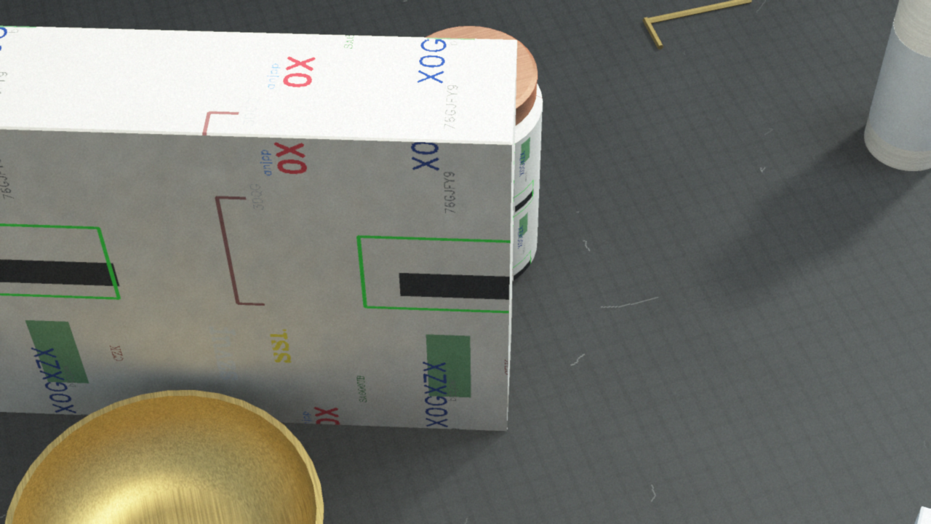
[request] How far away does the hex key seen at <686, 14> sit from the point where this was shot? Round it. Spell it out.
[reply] Ninety centimetres
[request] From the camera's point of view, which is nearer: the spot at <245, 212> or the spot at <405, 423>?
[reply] The spot at <245, 212>
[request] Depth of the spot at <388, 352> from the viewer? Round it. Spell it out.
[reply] Sixty-eight centimetres
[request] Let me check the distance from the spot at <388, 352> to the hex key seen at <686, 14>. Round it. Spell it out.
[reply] Thirty-three centimetres
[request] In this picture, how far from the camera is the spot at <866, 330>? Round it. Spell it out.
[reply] Seventy-six centimetres
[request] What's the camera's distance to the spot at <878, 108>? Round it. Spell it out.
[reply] Eighty-one centimetres
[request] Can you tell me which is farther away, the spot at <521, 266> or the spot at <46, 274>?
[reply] The spot at <521, 266>
